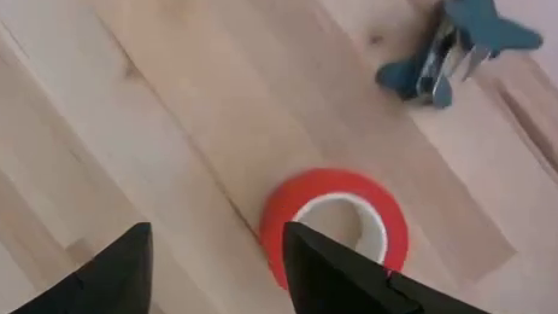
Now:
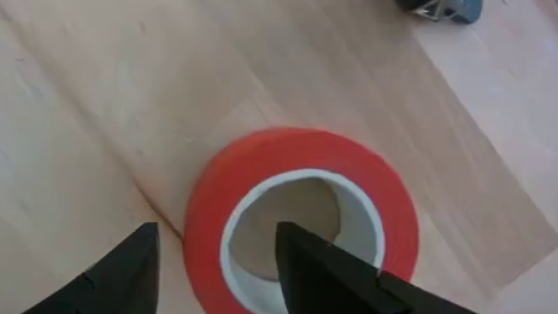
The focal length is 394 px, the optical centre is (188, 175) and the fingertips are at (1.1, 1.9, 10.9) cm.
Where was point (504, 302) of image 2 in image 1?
[477, 291]
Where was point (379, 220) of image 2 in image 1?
[383, 228]
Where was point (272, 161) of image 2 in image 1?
[317, 187]
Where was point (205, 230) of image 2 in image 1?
[273, 231]
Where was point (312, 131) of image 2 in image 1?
[343, 170]
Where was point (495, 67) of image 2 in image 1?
[463, 136]
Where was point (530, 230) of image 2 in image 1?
[493, 242]
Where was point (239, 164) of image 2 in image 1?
[296, 189]
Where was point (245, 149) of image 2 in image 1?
[300, 179]
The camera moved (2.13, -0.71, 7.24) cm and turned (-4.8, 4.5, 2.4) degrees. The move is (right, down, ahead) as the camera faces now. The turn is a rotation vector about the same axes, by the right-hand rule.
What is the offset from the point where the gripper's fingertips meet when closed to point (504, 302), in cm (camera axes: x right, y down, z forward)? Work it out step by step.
In image 1: (477, 291)
Lens distortion: small
Corrected for the turn = (477, 291) rotated by (4.8, -4.5, -2.4) degrees = (431, 240)
Parallax in x = 431 - 504 = -73 px
Pixels from centre = 431 - 188 = 243 px
Depth = (focal length · move right - pixels from centre · move ahead) / parallax = (394 · 2.13 - 243 · 7.24) / (-73) = (839.22 - 1759.32) / (-73) = -920.1 / (-73) = 12.6 cm
Right of the camera = (x - centre x) · depth / focal length = (504 - 188) · 12.6 / 394 = 10.1 cm
Down from the camera = (y - centre y) · depth / focal length = (302 - 175) · 12.6 / 394 = 4.1 cm
From the fingertips = (right, down, depth) - fingertips = (10.1, 4.1, 12.6) - (1.1, 1.9, 10.9) = (9.0, 2.2, 1.7) cm
Is that point where the fingertips would close? no
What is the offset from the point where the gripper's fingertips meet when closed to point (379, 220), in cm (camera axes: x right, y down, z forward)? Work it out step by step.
In image 1: (383, 228)
Lens distortion: small
Corrected for the turn = (383, 228) rotated by (4.8, -4.5, -2.4) degrees = (346, 186)
Parallax in y = 186 - 220 = -34 px
Pixels from centre = 186 - 175 = 11 px
Depth = (focal length · move down - pixels from centre · move ahead) / parallax = (394 · (-0.71) - 11 · 7.24) / (-34) = (-279.74 - 79.64) / (-34) = -359.38 / (-34) = 10.6 cm
Right of the camera = (x - centre x) · depth / focal length = (379 - 188) · 10.6 / 394 = 5.1 cm
Down from the camera = (y - centre y) · depth / focal length = (220 - 175) · 10.6 / 394 = 1.2 cm
From the fingertips = (right, down, depth) - fingertips = (5.1, 1.2, 10.6) - (1.1, 1.9, 10.9) = (4.0, -0.7, -0.3) cm
Is that point where the fingertips would close? maybe
